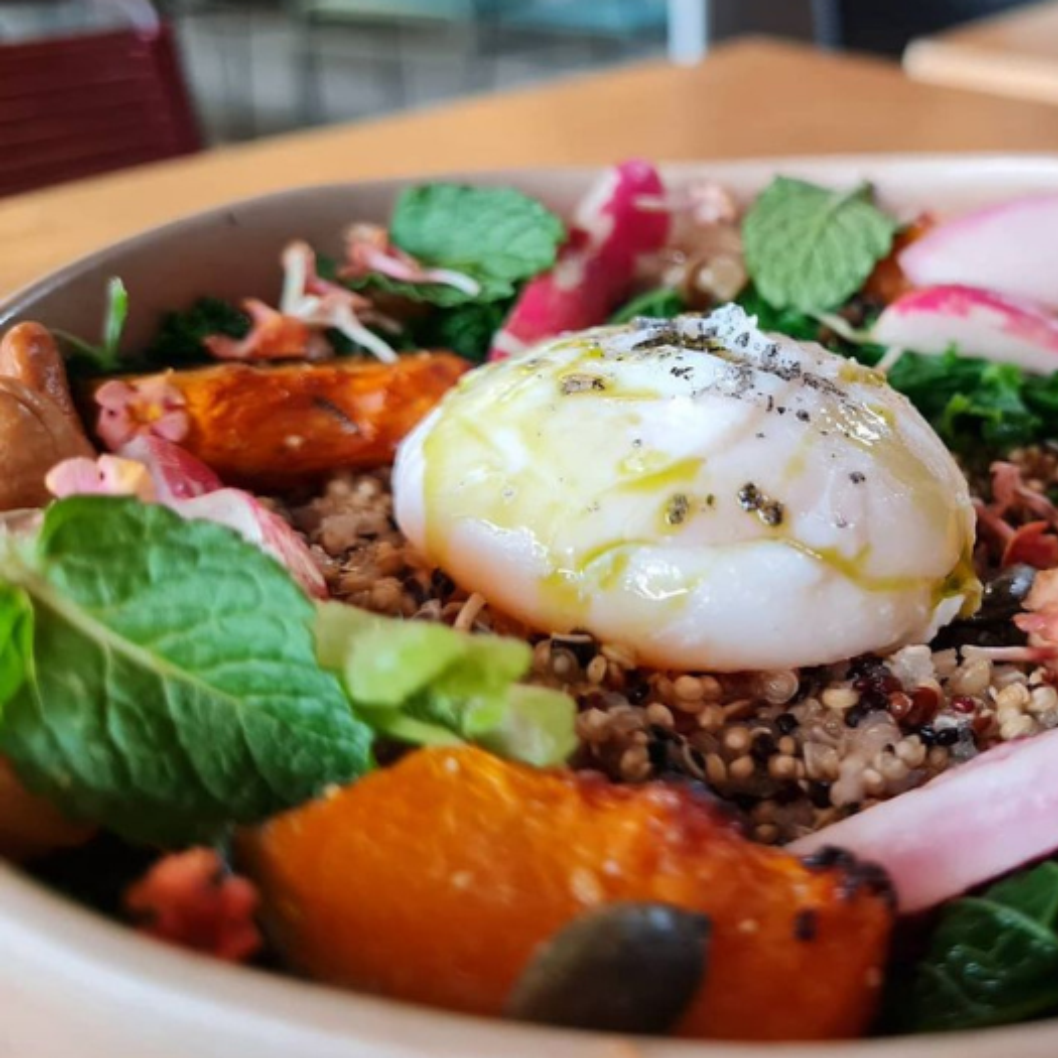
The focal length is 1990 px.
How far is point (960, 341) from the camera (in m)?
0.25
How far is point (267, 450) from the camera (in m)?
0.22
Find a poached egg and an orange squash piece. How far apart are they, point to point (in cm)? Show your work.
Poached egg: at (696, 496), depth ≈ 18.8 cm
Orange squash piece: at (543, 863), depth ≈ 14.8 cm
Offset across the image ≈ 3.0 cm
Depth offset = 18.8 − 14.8 = 4.0 cm
Straight-line distance = √(offset across the image² + depth offset²) = √(3.0² + 4.0²) = 5.0 cm
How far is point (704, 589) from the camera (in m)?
0.19
